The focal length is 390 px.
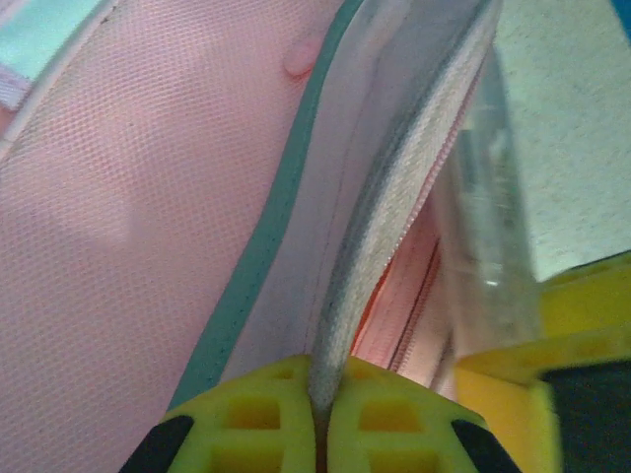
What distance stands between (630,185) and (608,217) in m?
0.05

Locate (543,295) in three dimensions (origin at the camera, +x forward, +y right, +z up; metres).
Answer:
(0.143, 0.086, -0.022)

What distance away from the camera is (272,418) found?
0.07m

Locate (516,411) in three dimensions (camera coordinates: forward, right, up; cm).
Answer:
(8.7, 4.6, -4.0)

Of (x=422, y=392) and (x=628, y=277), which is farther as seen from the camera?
(x=628, y=277)

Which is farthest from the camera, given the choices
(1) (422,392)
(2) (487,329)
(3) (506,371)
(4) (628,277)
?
(2) (487,329)

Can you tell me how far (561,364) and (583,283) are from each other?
0.210 feet

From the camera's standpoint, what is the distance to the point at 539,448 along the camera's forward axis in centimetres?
8.1

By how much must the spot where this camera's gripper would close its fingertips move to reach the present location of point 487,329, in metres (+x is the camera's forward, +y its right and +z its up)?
(0.061, 0.068, -0.004)

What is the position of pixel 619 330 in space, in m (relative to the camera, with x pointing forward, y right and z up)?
(0.088, 0.070, -0.022)

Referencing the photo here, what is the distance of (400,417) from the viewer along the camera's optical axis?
0.227 ft

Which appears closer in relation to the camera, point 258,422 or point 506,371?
point 258,422

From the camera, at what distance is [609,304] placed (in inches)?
5.09

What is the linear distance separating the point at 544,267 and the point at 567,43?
0.778ft

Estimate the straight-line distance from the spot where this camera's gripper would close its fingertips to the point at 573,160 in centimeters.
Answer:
35.5

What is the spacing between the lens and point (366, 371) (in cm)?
8.0

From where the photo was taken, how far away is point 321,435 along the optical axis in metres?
0.07

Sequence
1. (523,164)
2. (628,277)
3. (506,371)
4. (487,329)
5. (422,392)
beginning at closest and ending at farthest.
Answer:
(422,392) < (506,371) < (628,277) < (487,329) < (523,164)

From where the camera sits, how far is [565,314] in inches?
5.41

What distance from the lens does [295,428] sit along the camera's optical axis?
0.199 feet

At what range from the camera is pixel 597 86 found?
0.38m

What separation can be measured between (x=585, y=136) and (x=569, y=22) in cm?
12.7

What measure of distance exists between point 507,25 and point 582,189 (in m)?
0.17

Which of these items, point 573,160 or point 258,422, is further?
point 573,160

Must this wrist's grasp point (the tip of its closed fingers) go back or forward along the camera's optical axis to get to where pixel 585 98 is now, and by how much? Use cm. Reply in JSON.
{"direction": "forward", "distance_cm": 27.4}

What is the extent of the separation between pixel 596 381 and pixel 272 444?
0.210 ft
